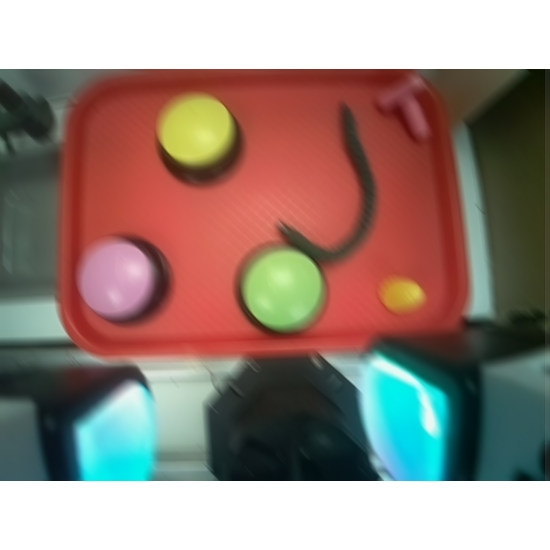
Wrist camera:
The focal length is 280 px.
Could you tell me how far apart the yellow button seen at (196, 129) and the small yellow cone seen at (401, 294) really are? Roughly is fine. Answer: Best guess: 246 millimetres.
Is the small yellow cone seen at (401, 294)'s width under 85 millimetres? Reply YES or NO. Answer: YES
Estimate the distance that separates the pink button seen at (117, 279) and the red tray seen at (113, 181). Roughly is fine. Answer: Around 115 millimetres.
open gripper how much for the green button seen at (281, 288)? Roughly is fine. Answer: My estimate is 80 millimetres.
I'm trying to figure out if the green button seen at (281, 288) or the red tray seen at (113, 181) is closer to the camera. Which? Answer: The green button is the nearer one.
